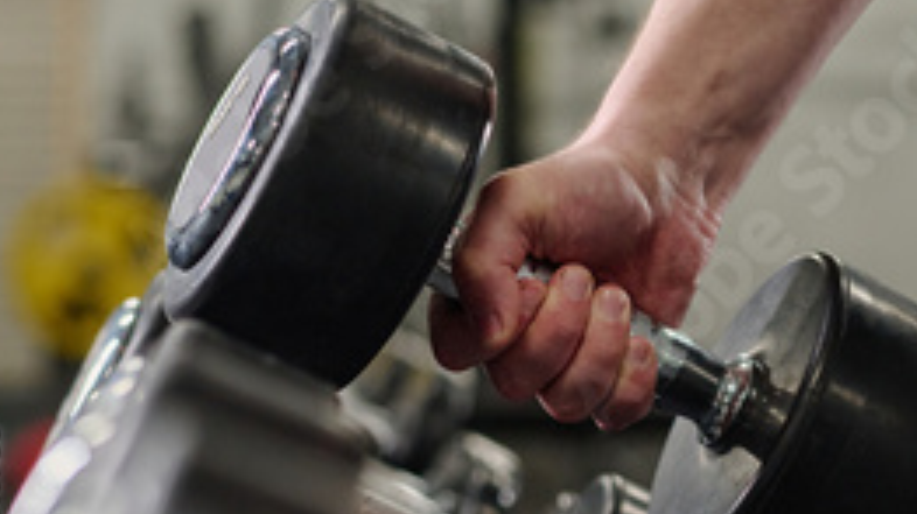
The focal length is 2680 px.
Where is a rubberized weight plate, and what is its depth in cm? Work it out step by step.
Position in the image: (327, 187)
Endpoints: (243, 337), (414, 29)
Size in pixels = √((414 - 243)² + (337 - 29)²) = 352 px
Physical size ≈ 12.1 cm
Depth = focal length × physical size / size in pixels = 2680 × 12.1 / 352 = 92.1 cm
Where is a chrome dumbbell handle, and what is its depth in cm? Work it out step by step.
Position in the image: (677, 365)
Endpoints: (442, 253), (754, 445)
Size in pixels = √((754 - 442)² + (445 - 253)²) = 366 px
Physical size ≈ 14.0 cm
Depth = focal length × physical size / size in pixels = 2680 × 14.0 / 366 = 102.5 cm
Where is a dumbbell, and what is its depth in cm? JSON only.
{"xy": [383, 225], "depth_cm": 91.5}
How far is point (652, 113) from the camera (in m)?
1.08
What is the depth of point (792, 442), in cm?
98.9
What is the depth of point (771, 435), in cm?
99.9
